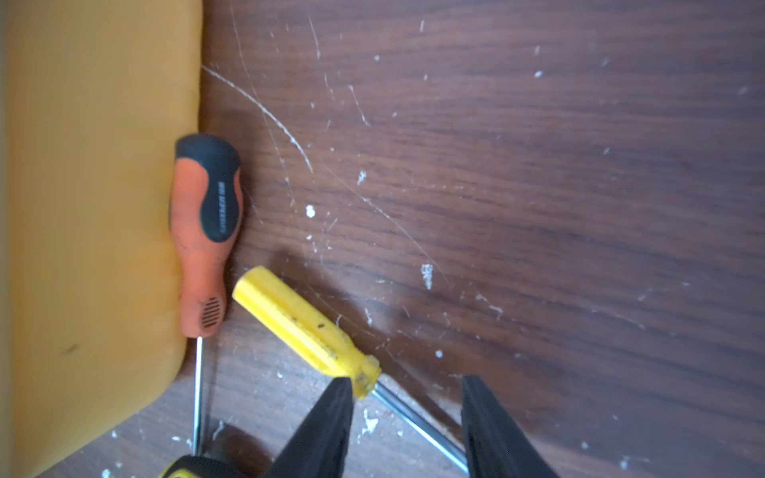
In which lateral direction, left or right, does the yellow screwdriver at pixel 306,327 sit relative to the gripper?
left

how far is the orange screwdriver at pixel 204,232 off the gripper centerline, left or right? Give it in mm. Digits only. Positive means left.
79

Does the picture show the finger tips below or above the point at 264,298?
below

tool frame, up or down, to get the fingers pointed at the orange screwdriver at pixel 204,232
up

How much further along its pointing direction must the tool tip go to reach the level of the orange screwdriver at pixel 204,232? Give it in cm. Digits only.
4

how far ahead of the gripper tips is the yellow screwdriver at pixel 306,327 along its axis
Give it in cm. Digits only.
2

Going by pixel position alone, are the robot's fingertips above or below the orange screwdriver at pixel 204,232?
below

